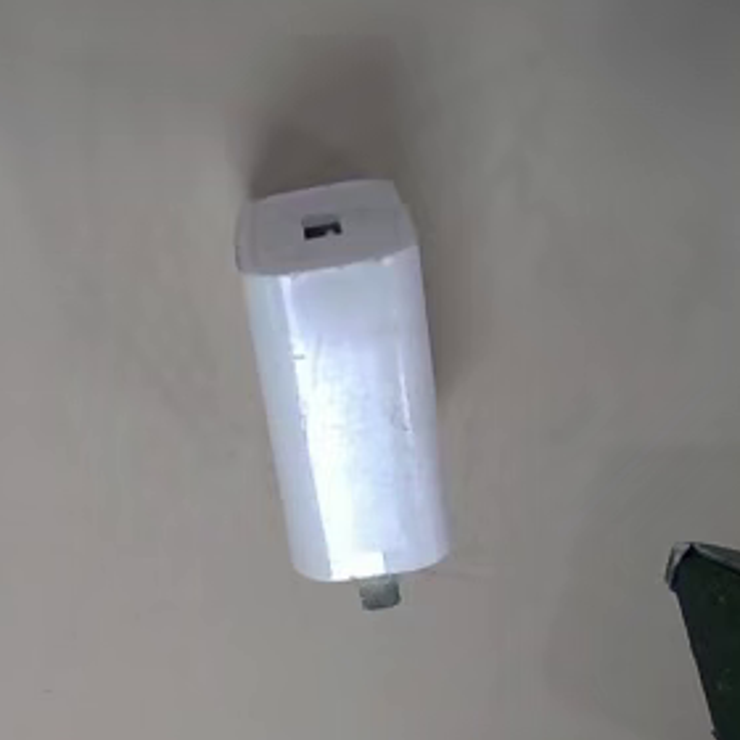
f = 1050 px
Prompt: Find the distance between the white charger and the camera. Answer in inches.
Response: 5.3

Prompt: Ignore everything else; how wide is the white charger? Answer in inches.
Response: 0.8

